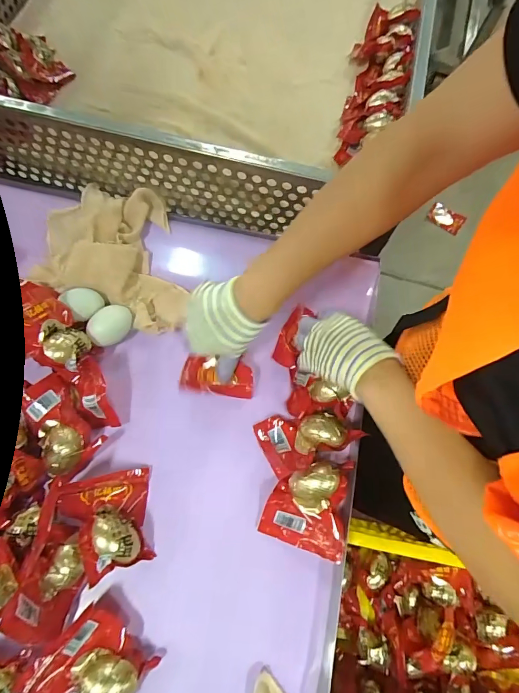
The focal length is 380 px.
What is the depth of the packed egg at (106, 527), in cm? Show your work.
Edges: (93, 477), (93, 586)
Actual size ~ 11.9 cm
Size in pixels = 586 - 477 = 109 px
Distance from the camera = focal length * actual size / size in pixels = 380 * 11.9 / 109 = 41.5 cm
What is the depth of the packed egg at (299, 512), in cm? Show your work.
Edges: (324, 461), (324, 559)
Actual size ~ 11.2 cm
Size in pixels = 559 - 461 = 98 px
Distance from the camera = focal length * actual size / size in pixels = 380 * 11.2 / 98 = 43.4 cm
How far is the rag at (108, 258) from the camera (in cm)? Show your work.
Edges: (49, 215), (181, 323)
Actual size ~ 23.6 cm
Size in pixels = sqrt((181 - 49)**2 + (323 - 215)**2) = 171 px
Distance from the camera = focal length * actual size / size in pixels = 380 * 23.6 / 171 = 52.4 cm
